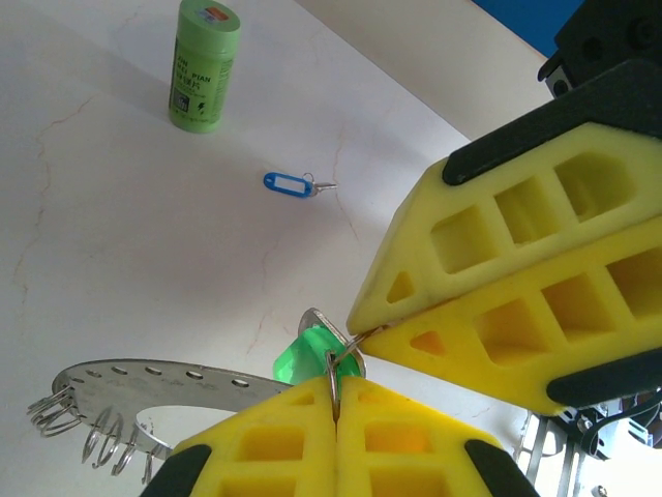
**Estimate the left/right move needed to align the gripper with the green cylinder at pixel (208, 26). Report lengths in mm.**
left 101

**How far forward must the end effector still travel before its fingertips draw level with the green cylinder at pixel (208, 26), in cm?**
29.4

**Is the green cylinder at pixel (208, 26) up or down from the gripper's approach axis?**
up

